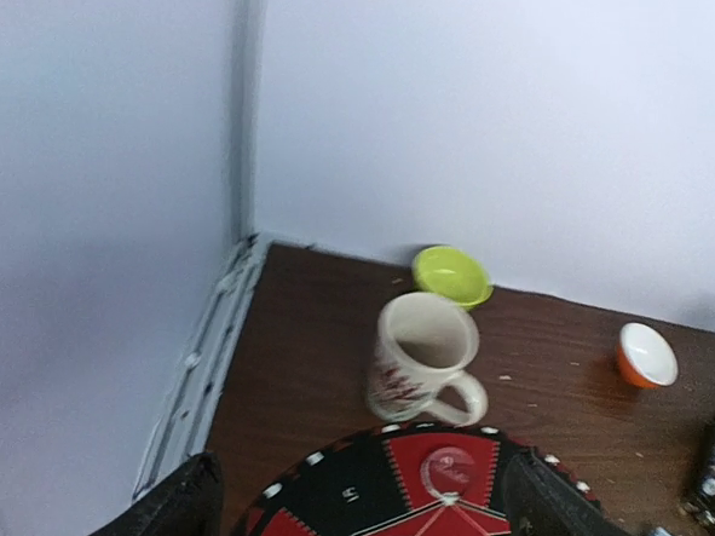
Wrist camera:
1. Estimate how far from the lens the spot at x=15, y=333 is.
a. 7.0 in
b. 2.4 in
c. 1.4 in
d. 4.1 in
a. 7.0 in
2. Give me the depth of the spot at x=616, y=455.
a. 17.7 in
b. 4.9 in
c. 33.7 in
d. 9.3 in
a. 17.7 in
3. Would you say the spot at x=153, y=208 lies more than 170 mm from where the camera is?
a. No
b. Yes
b. Yes
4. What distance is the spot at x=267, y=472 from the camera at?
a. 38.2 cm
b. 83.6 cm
a. 38.2 cm
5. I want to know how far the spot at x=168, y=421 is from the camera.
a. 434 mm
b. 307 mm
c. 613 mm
a. 434 mm
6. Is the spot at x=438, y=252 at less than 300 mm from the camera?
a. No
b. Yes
a. No
